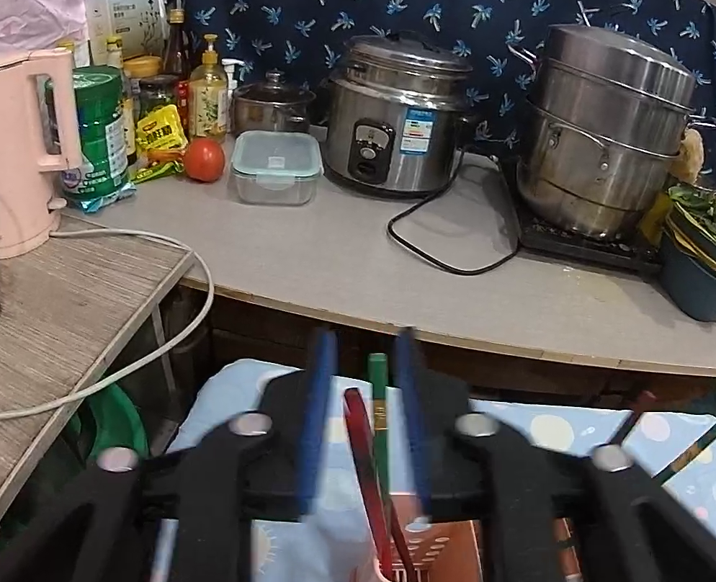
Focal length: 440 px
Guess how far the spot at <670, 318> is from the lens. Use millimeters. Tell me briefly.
About 585 mm.
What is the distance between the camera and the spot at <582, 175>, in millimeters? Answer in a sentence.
The spot at <582, 175> sits about 597 mm away.
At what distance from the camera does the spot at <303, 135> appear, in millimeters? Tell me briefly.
Close to 789 mm.
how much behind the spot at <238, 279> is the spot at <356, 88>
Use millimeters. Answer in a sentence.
Depth difference is 124 mm.
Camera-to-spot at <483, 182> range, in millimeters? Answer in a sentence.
It's roughly 903 mm from the lens.
